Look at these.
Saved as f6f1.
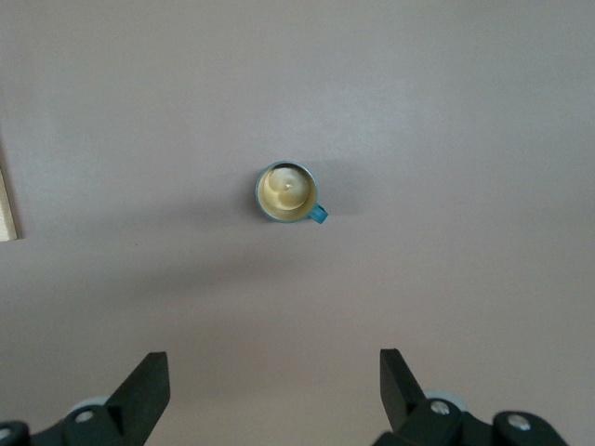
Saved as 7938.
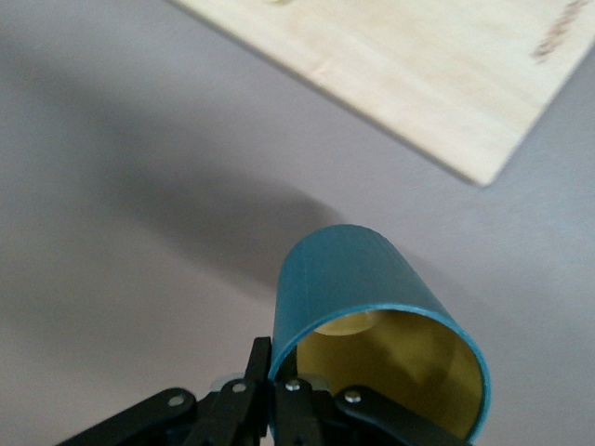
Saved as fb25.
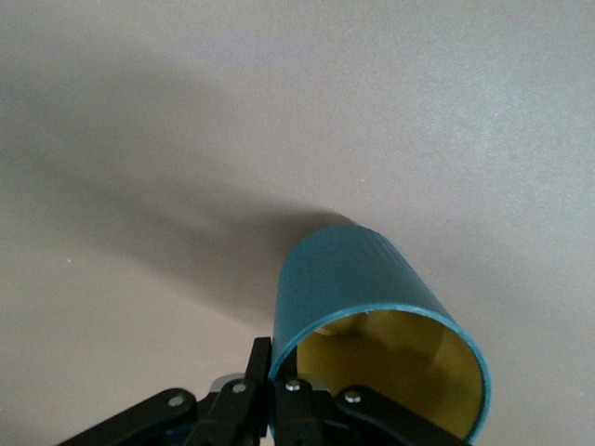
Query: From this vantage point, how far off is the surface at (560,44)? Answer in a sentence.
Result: It's roughly 195 mm from the lens.
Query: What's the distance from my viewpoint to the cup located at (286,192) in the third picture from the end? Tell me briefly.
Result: Around 566 mm.
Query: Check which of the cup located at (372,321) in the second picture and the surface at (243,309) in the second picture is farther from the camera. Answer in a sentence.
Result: The surface at (243,309) in the second picture is the farther one.
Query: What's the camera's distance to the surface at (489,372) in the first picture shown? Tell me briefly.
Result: 624 mm, roughly.
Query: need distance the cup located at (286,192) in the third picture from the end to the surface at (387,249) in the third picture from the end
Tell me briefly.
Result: 187 mm or so.
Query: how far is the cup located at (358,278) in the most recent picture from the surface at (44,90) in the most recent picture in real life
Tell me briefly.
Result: Straight line: 212 mm.
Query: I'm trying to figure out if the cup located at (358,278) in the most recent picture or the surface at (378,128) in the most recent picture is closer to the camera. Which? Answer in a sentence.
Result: It looks like the cup located at (358,278) in the most recent picture is nearer.
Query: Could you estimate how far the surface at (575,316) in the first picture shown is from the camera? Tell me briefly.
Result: Maybe 610 mm.
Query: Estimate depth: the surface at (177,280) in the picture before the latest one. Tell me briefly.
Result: Roughly 311 mm from the viewpoint.
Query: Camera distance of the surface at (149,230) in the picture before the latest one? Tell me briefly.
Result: 305 mm, roughly.
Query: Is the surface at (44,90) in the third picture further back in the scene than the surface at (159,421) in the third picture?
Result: yes
